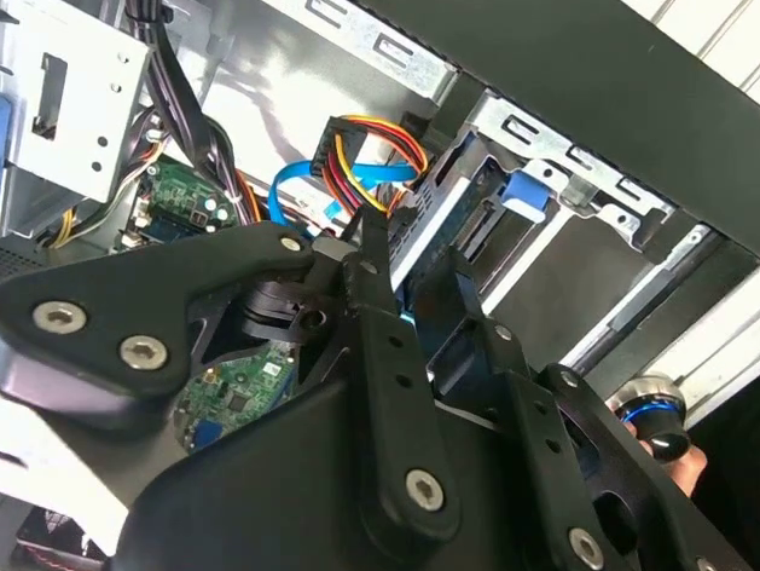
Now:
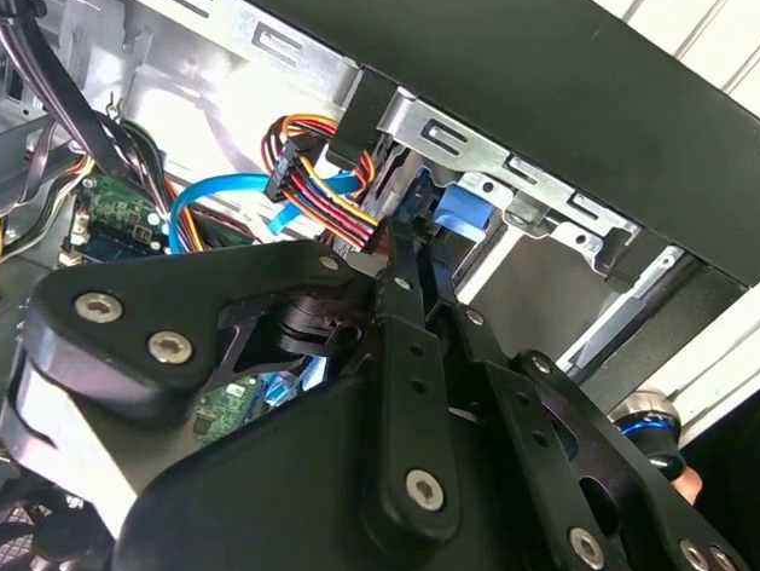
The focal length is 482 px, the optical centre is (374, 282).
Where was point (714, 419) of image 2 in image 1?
[717, 403]
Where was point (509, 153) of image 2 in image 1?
[571, 143]
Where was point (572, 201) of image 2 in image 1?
[619, 185]
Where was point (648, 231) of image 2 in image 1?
[681, 211]
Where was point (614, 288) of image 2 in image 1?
[649, 260]
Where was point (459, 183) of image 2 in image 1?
[524, 169]
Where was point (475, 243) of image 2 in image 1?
[533, 223]
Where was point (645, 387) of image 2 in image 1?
[653, 372]
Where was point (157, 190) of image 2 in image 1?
[230, 176]
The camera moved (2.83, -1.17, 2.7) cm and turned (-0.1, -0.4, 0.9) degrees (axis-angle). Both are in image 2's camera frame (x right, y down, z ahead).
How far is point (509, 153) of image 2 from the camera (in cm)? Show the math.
Match in image 1: (571, 143)
Lens distortion: small
Corrected for the turn = (571, 143) rotated by (0.1, 0.4, -0.9) degrees = (573, 139)
Shift in x = 573 - 509 = 64 px
Pixels from centre = 573 - 374 = 199 px
Depth = (focal length · move right - pixels from centre · move ahead) / shift = (482 · 2.83 - 199 · 2.7) / 64 = (1364.06 - 537.3) / 64 = 826.76 / 64 = 12.9 cm
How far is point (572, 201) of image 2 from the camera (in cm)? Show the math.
Match in image 1: (619, 185)
Lens distortion: small
Corrected for the turn = (619, 185) rotated by (0.1, 0.4, -0.9) degrees = (622, 180)
Shift in x = 622 - 572 = 50 px
Pixels from centre = 622 - 374 = 248 px
Depth = (focal length · move right - pixels from centre · move ahead) / shift = (482 · 2.83 - 248 · 2.7) / 50 = (1364.06 - 669.6) / 50 = 694.46 / 50 = 13.9 cm
